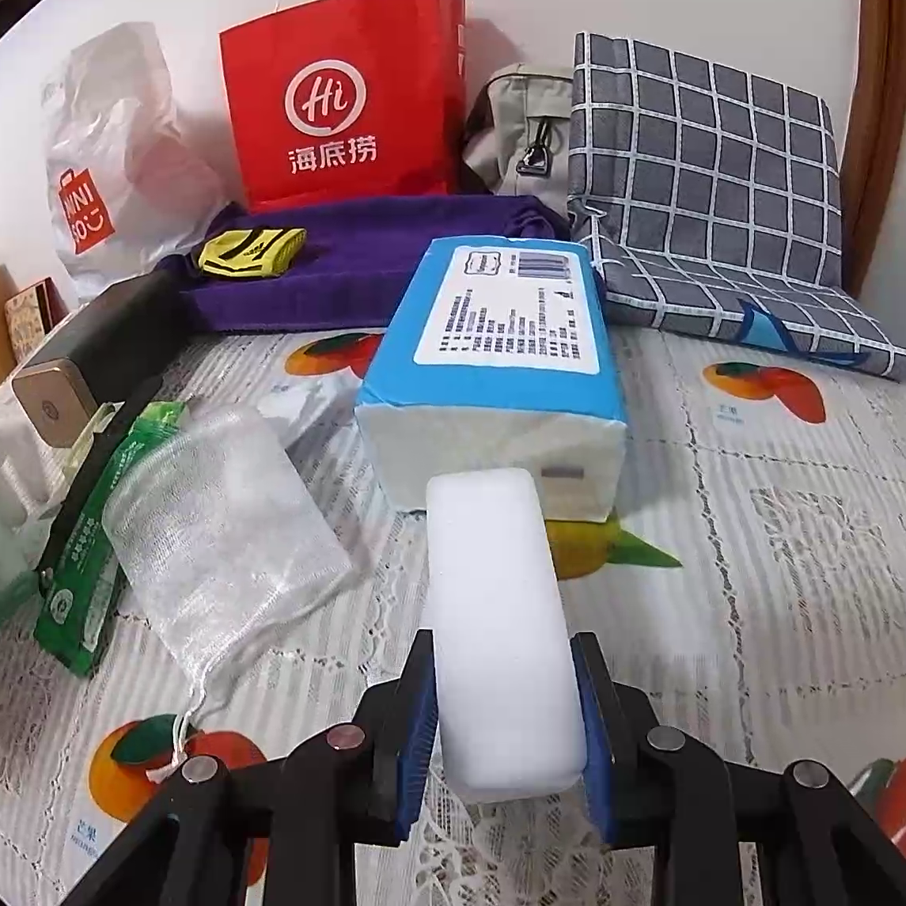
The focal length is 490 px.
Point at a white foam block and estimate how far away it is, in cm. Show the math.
Position in the image: (501, 617)
Edges: (434, 644), (565, 626)
Size in the image = √((565 − 434)² + (644 − 626)²) = 132 px
Physical size ≈ 2.9 cm
Depth = focal length × physical size / size in the image = 490 × 2.9 / 132 = 10.8 cm
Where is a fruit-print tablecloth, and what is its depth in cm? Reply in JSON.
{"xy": [813, 538], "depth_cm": 18.6}
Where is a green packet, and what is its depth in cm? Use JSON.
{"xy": [101, 538], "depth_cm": 16.3}
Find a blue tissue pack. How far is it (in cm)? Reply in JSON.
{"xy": [497, 356], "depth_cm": 16.2}
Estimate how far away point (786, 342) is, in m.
0.276
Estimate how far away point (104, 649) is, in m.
0.145
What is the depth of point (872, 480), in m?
0.212
